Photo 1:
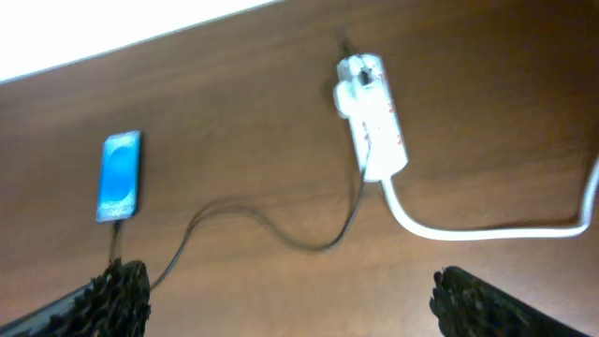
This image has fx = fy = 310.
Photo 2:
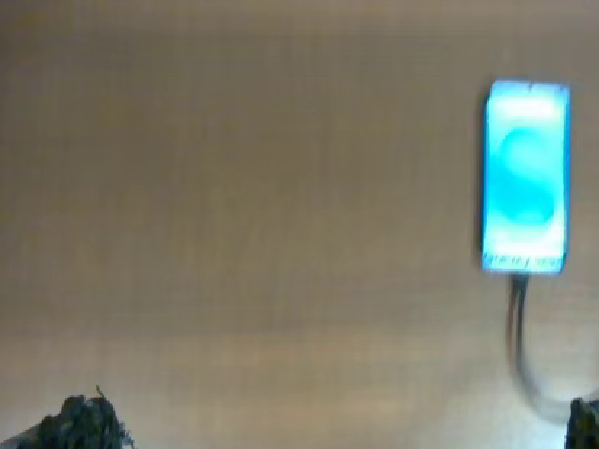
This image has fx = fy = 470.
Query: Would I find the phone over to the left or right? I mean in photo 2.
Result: right
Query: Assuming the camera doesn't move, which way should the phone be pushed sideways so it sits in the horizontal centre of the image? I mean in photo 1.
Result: right
